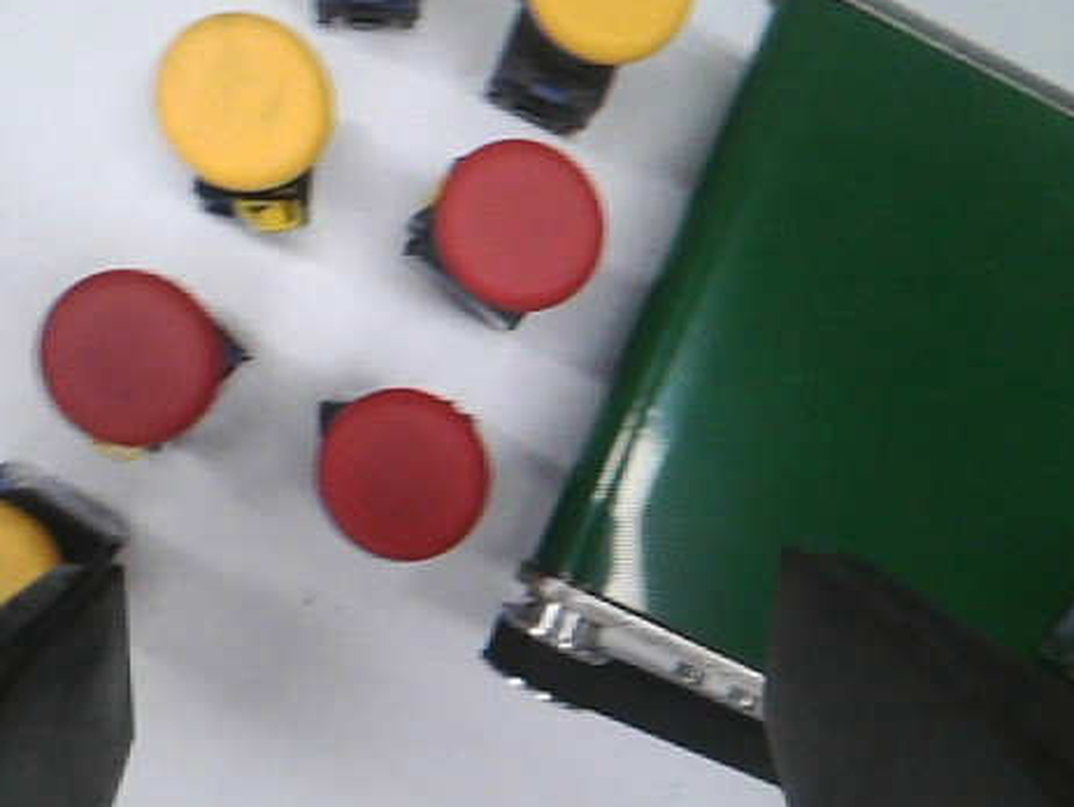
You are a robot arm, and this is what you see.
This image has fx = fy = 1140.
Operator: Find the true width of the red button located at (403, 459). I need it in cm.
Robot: 3.7 centimetres.
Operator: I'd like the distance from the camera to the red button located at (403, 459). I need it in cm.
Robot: 24.6 centimetres.
